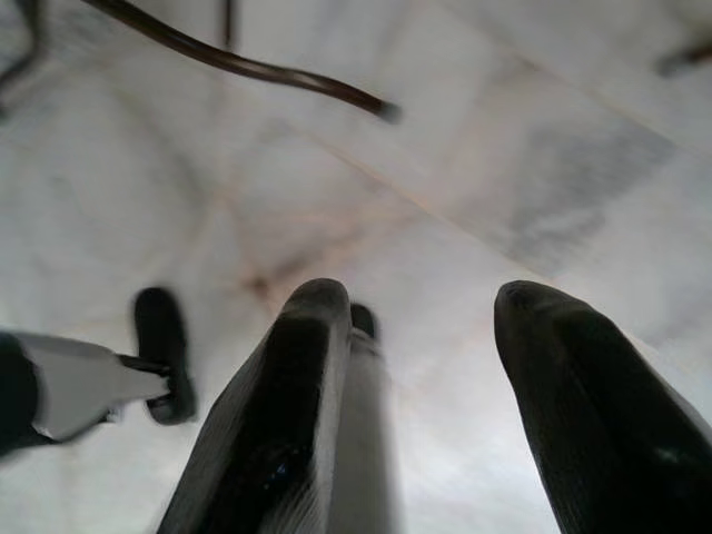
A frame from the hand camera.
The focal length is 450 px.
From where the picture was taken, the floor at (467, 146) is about 25.0 inches away.
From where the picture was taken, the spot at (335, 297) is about 3.4 inches away.
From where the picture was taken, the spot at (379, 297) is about 25.0 inches away.
